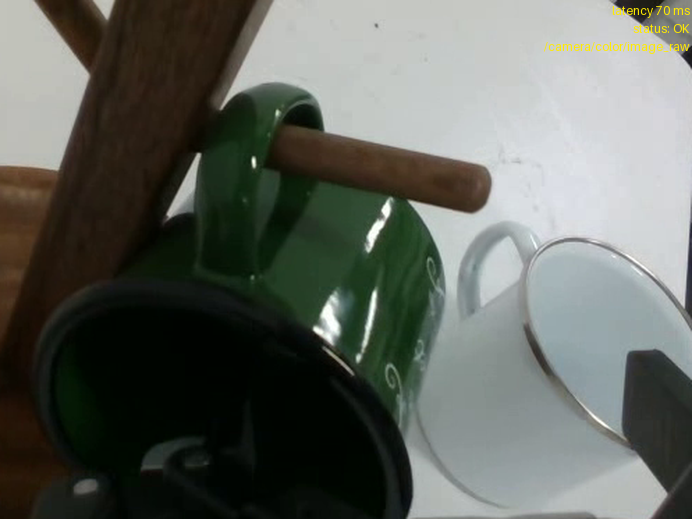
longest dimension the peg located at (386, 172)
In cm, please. 4.3 centimetres
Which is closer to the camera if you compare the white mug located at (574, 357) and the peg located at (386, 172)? the peg
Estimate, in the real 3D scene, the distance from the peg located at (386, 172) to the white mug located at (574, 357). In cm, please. 21.1 centimetres
